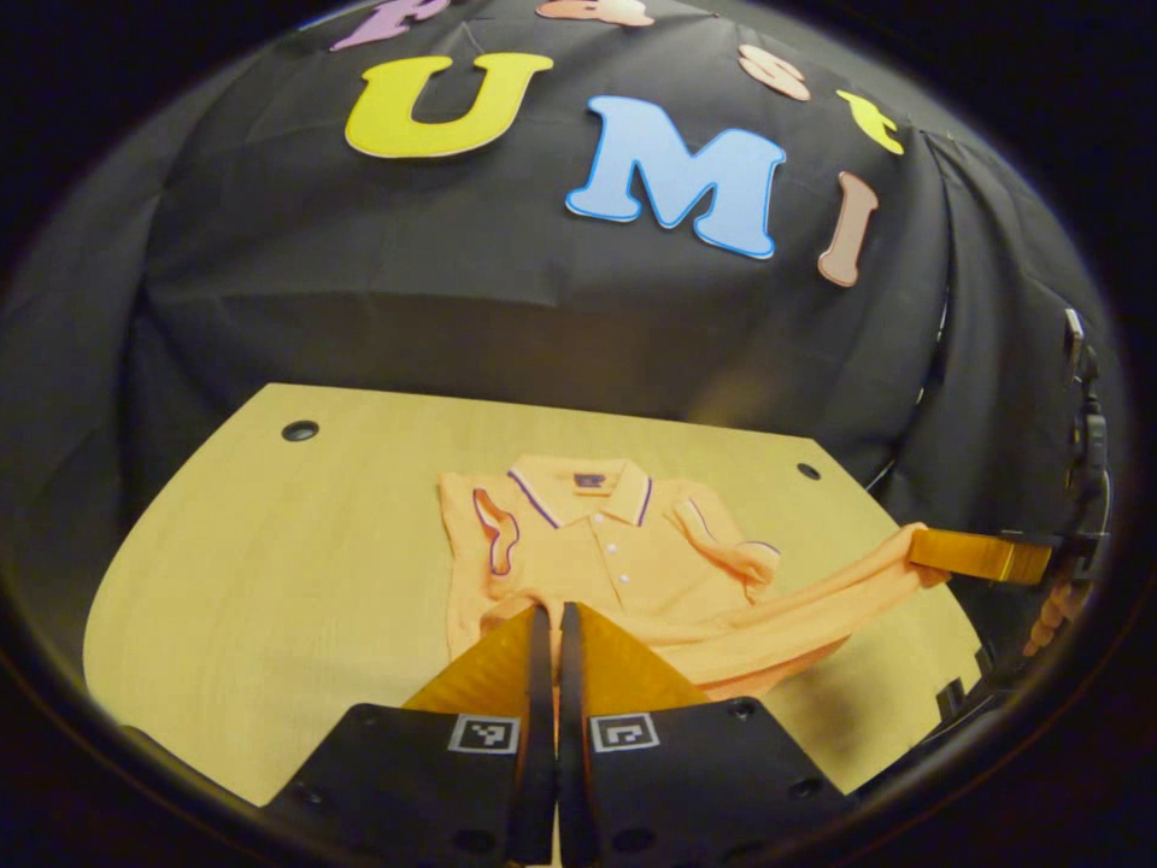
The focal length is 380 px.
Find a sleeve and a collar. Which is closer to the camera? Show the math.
Sleeve: at (700, 514), depth ~ 43.5 cm
Collar: at (539, 471), depth ~ 49.4 cm
Comparison: 43.5 < 49.4
Answer: sleeve
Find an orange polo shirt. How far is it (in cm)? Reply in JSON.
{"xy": [577, 532], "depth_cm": 40.9}
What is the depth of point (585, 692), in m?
0.081
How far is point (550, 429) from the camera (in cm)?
61.4
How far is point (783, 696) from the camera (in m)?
0.229
